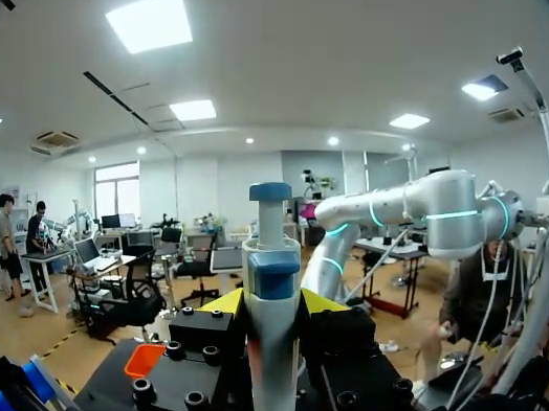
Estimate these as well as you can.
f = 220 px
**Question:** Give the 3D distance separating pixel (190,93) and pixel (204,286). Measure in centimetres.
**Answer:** Somewhere around 272.9 centimetres.

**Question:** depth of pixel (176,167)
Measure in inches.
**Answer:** Its depth is about 183.6 inches.

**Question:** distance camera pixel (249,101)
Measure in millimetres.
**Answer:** That's 2886 millimetres.

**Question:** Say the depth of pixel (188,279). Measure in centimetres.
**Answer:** About 339.4 centimetres.

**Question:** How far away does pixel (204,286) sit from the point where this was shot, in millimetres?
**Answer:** That's 3111 millimetres.

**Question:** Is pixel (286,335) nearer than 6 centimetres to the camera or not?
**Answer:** No

